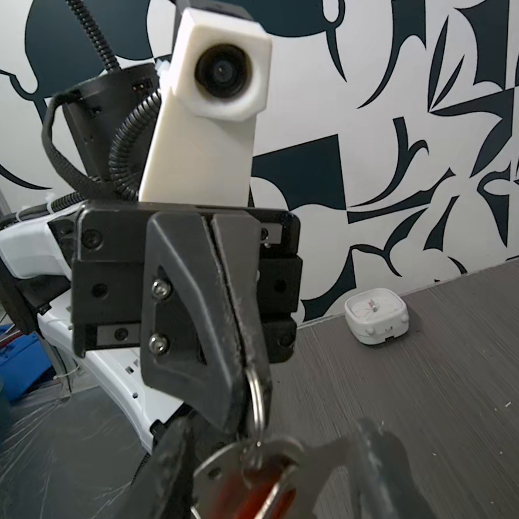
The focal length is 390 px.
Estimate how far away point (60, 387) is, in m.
0.684
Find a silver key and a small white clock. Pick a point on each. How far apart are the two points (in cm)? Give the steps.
Silver key: at (217, 470), depth ≈ 10.2 cm
Small white clock: at (376, 315), depth ≈ 63.3 cm
Difference across the image ≈ 20.2 cm
Depth difference = 63.3 − 10.2 = 53.1 cm
Straight-line distance = √(difference across the image² + depth difference²) = √(20.2² + 53.1²) = 56.8 cm
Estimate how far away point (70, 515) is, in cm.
48.7
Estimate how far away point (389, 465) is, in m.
0.072
